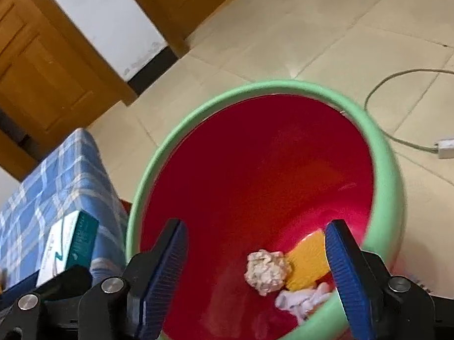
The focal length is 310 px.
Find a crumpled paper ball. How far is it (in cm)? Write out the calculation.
Position in the image: (266, 272)
Endpoints: (246, 270), (287, 276)
Span in pixels = √((287 - 246)² + (276 - 270)²) = 41 px
Real span ≈ 5.4 cm
Distance = focal length × real span / span in pixels = 310 × 5.4 / 41 = 40.8 cm
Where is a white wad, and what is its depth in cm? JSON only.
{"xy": [303, 299], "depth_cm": 35.3}
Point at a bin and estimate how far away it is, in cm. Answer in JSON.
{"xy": [266, 204], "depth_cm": 38.8}
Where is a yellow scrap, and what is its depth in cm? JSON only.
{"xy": [308, 261], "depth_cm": 38.7}
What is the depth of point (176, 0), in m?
1.953
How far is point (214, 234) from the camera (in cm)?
35.8
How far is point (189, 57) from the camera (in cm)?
181.7
